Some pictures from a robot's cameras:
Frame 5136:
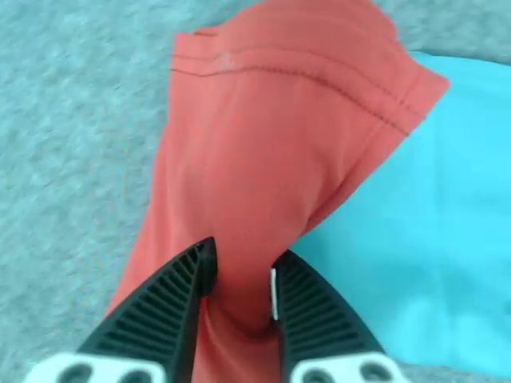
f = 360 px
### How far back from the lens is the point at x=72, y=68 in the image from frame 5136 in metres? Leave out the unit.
0.235

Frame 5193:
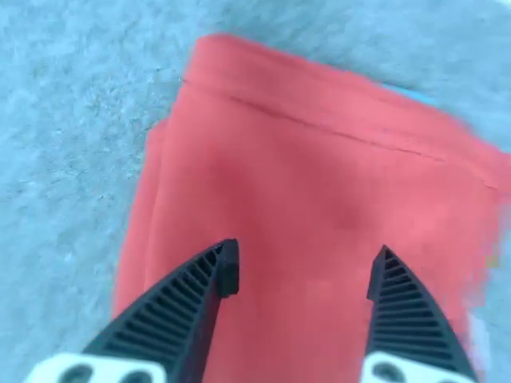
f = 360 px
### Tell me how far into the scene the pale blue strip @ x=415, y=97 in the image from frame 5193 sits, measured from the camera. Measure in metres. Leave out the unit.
0.193

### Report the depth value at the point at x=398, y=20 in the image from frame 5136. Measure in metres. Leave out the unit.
0.217

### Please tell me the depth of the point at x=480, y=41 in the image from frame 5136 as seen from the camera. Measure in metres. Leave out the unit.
0.211

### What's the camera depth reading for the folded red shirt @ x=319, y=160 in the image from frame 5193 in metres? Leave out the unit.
0.184

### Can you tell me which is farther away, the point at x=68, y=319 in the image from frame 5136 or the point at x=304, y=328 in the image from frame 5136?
point at x=68, y=319 in the image from frame 5136

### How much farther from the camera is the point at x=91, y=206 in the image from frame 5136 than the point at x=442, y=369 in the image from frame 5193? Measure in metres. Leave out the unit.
0.147

